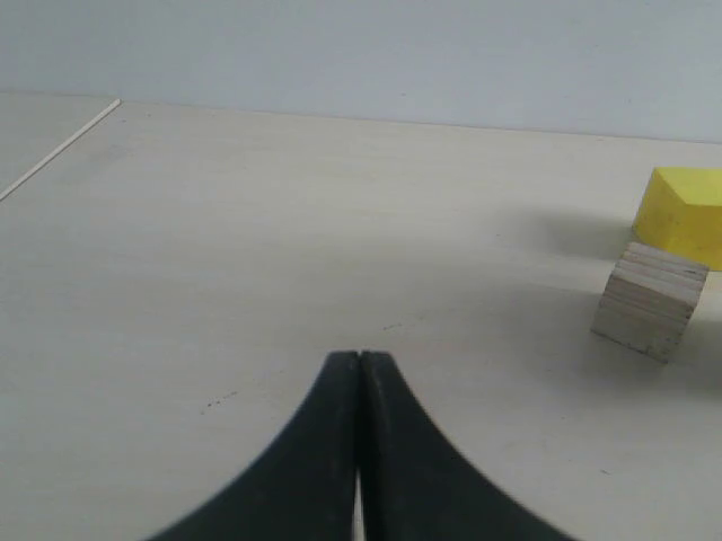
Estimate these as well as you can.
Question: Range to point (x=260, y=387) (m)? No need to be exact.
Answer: 0.34 metres.

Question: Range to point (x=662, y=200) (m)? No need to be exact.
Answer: 0.44 metres.

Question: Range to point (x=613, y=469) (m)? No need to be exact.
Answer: 0.30 metres.

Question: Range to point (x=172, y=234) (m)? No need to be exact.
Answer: 0.46 metres.

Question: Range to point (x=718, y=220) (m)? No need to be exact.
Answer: 0.41 metres.

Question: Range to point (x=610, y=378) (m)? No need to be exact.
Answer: 0.35 metres.

